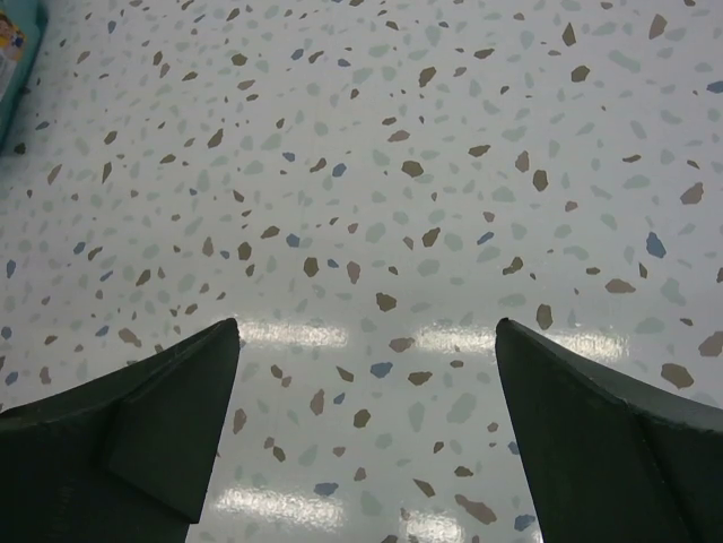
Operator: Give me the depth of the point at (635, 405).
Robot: 7.8 cm.
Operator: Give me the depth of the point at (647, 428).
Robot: 6.9 cm.
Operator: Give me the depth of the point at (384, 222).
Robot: 40.2 cm.
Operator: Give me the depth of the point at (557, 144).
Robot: 38.7 cm.
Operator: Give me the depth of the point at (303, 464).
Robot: 35.7 cm.
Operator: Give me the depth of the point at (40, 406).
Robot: 7.9 cm.
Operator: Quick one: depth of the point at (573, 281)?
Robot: 35.2 cm.
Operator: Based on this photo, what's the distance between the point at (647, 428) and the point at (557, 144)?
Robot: 36.8 cm.
